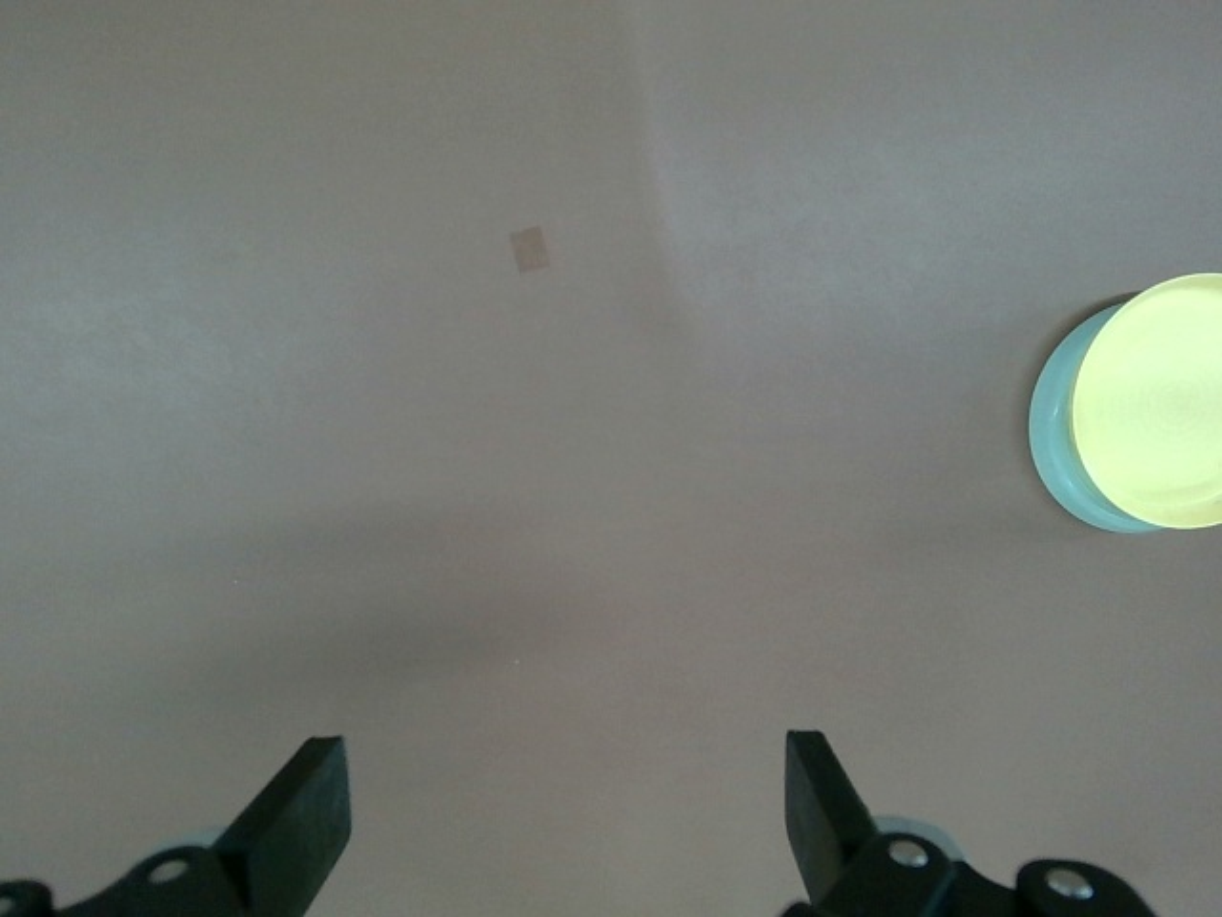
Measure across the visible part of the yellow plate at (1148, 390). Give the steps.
Physical size ≈ 17.0 cm
Opposite edges: (1146, 291), (1146, 520)
Size in the image = 520 - 291 = 229 px
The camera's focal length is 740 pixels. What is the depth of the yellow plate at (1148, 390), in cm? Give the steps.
Distance from the camera = focal length · physical size / size in the image = 740 · 17.0 / 229 = 54.9 cm
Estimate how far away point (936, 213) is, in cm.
54.6
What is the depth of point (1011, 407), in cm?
56.9
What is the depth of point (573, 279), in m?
0.550
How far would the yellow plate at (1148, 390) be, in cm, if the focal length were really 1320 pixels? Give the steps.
Distance from the camera = focal length · physical size / size in the image = 1320 · 17.0 / 229 = 98.0 cm
